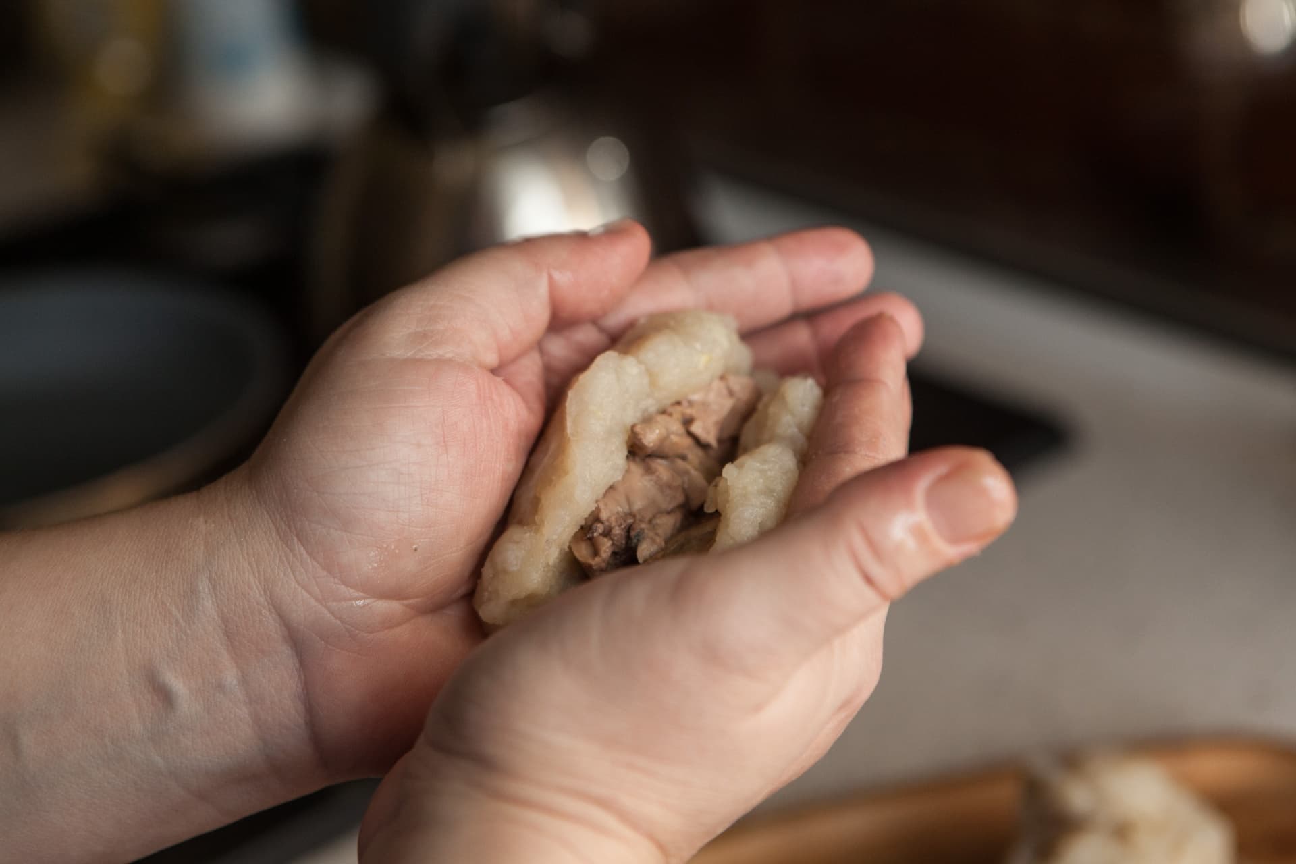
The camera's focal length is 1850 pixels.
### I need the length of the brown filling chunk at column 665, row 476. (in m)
0.048 metres

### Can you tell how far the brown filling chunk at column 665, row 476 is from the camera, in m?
0.354 metres

